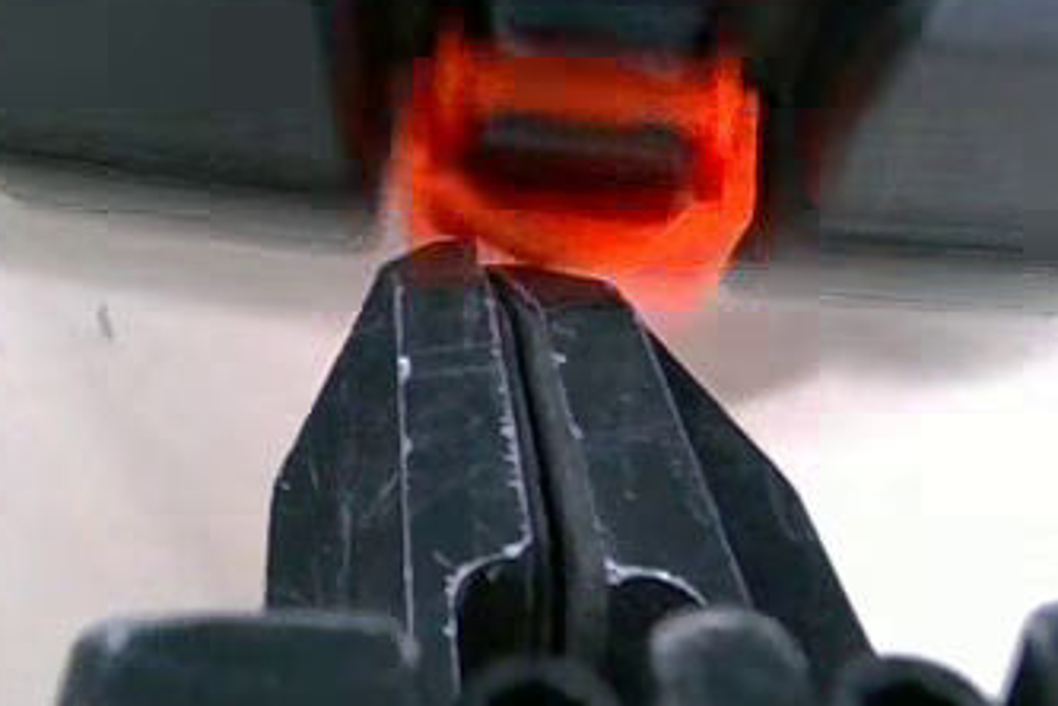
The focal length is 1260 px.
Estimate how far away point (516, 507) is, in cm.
6.4
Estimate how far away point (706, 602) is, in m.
0.06
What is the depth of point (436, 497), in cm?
6.5
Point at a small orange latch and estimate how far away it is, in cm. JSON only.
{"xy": [656, 221], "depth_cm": 9.5}
